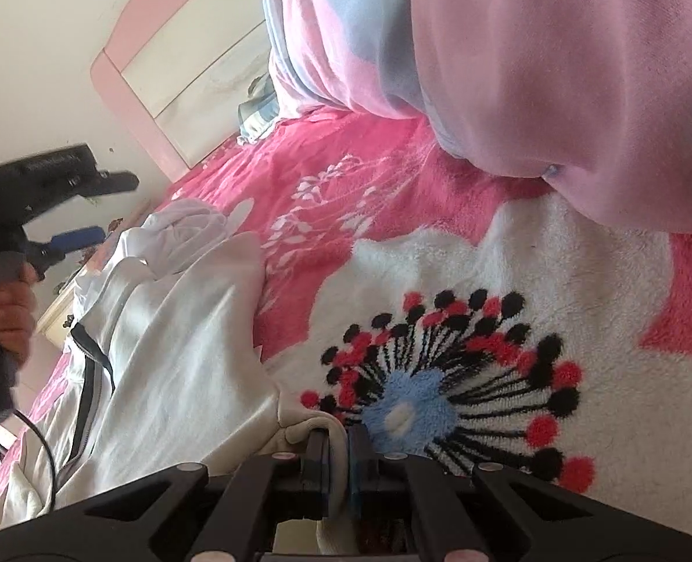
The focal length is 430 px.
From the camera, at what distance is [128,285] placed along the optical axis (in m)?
0.38

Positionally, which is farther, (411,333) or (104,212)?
(104,212)

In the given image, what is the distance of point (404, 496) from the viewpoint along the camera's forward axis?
84 mm

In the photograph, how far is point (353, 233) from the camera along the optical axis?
267mm

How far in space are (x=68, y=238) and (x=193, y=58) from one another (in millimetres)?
890

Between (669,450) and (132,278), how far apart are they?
1.401 ft

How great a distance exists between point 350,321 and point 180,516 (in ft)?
0.47

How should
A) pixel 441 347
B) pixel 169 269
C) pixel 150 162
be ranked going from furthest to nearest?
pixel 150 162 → pixel 169 269 → pixel 441 347

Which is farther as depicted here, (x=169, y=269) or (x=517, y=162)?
(x=169, y=269)

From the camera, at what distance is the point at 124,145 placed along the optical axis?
1259 millimetres

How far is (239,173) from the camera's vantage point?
0.69 meters

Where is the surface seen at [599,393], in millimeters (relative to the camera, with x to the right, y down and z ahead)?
(67, 28, 97)

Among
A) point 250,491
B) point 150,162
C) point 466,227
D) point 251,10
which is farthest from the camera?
point 150,162

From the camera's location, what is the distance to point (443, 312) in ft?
0.55

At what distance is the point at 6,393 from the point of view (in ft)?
0.58

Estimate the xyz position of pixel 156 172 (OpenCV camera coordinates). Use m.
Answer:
(-0.613, -0.370, 1.296)

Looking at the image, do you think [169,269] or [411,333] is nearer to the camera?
[411,333]

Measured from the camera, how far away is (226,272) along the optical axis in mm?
286

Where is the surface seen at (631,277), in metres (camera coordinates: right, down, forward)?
(0.088, -0.004, 0.113)

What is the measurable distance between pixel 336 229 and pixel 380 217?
38mm

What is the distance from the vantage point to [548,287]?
137 mm

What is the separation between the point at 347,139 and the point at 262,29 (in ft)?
2.26

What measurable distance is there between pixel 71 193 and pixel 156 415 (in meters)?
0.15
